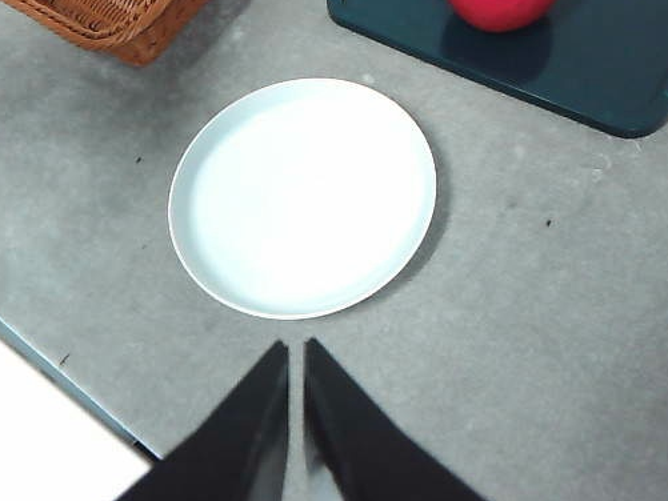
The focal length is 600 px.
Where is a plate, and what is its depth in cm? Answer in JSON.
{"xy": [304, 189], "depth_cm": 42.4}
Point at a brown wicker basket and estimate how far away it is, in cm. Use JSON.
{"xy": [112, 0], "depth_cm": 55.0}
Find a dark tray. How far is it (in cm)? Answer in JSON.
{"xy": [612, 57], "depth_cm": 41.9}
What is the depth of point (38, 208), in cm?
47.2
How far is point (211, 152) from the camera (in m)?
0.451
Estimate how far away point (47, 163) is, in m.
0.490
